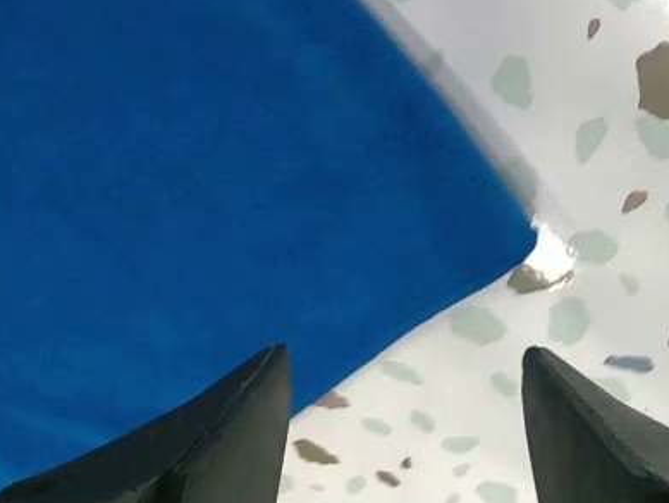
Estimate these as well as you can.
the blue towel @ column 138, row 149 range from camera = 22.5 cm.
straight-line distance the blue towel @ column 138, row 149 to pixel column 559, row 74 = 13.2 cm.
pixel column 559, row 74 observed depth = 18.6 cm.
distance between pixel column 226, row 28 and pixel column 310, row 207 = 5.8 cm.
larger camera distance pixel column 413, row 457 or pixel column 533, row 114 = Pixel column 413, row 457.
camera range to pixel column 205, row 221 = 23.1 cm.
